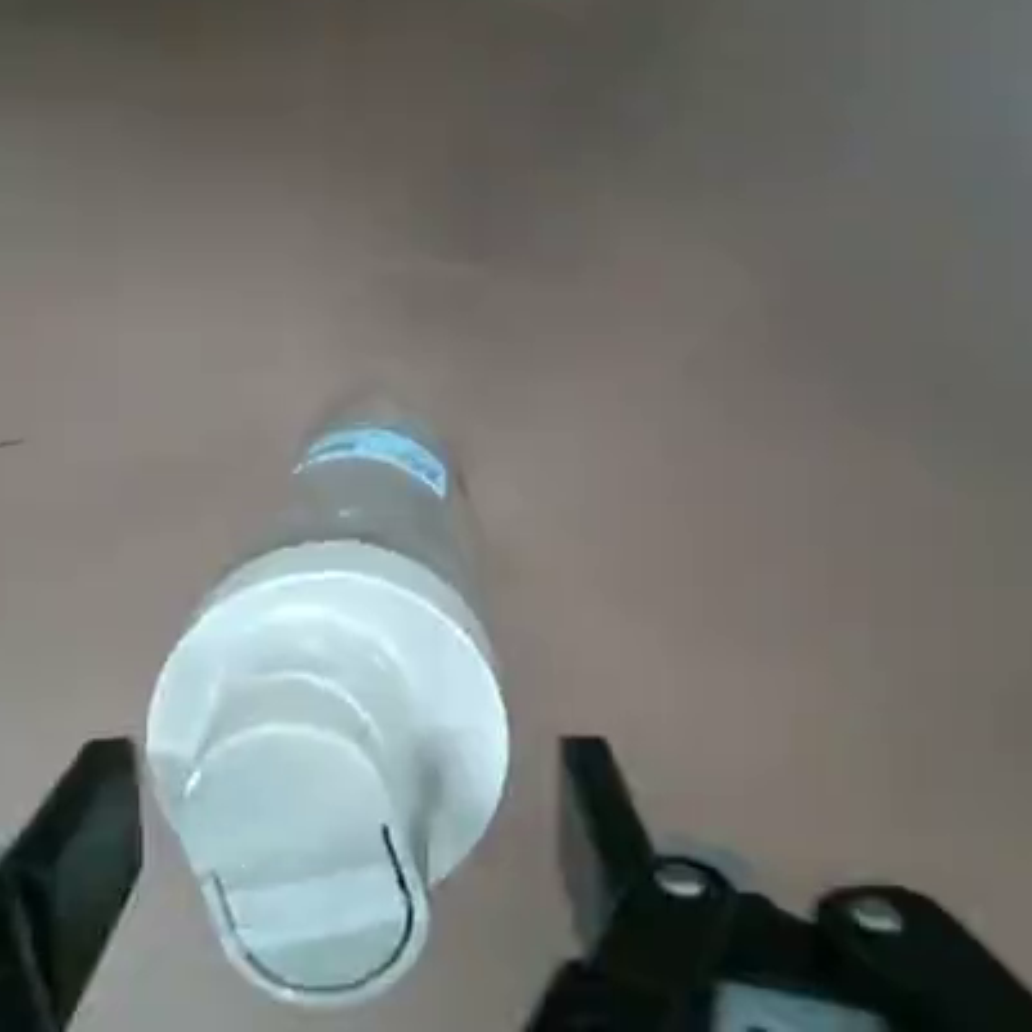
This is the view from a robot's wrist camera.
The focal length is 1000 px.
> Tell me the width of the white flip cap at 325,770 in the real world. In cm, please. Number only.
5.8
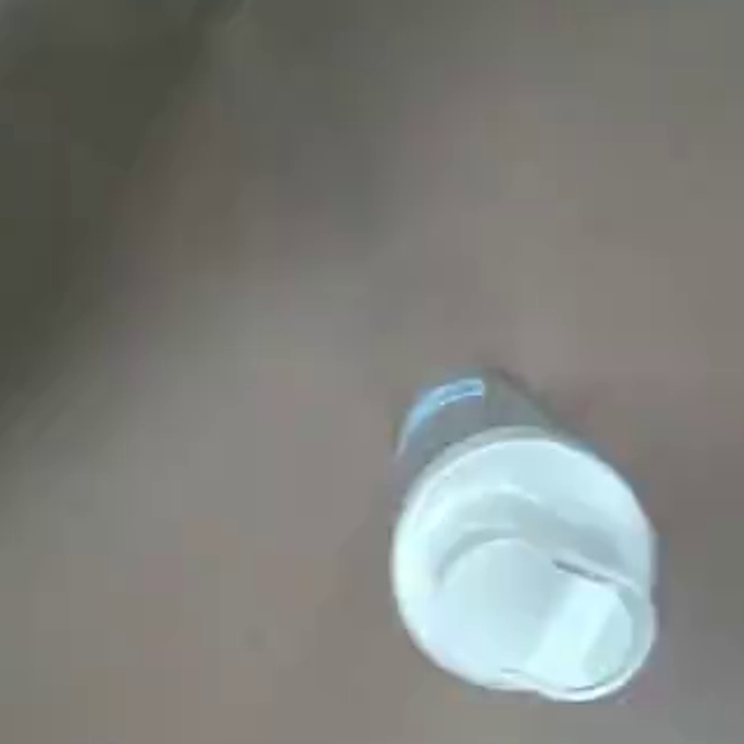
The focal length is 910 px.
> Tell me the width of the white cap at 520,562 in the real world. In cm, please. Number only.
5.8
